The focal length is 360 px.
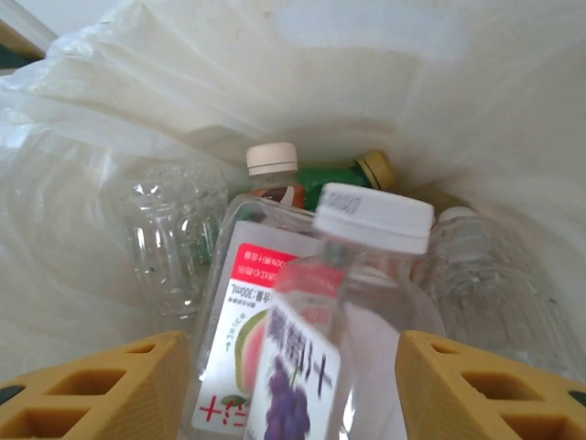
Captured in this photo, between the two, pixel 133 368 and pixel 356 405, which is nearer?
pixel 133 368

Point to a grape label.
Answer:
[295,387]

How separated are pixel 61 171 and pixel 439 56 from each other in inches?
7.25

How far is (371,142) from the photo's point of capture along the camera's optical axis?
0.824ft

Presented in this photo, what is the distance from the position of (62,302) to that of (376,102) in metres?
0.201

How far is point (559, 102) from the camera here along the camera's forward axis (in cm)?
13.3

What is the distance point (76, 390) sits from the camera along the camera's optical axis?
71mm

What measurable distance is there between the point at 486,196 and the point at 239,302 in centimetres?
15.8

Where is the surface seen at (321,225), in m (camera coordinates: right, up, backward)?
(0.011, -0.002, -0.124)

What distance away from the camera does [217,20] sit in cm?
16.0

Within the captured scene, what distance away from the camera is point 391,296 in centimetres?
12.4

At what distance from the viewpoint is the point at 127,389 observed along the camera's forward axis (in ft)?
0.209

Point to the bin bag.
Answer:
(111, 120)

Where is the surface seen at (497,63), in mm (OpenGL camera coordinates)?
(82, 61, -142)

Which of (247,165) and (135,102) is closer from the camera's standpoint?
(135,102)

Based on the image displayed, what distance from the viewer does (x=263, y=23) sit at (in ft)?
0.540

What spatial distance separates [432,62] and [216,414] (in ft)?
0.629

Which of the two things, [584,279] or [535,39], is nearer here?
[535,39]

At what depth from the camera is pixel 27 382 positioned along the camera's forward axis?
6.6cm
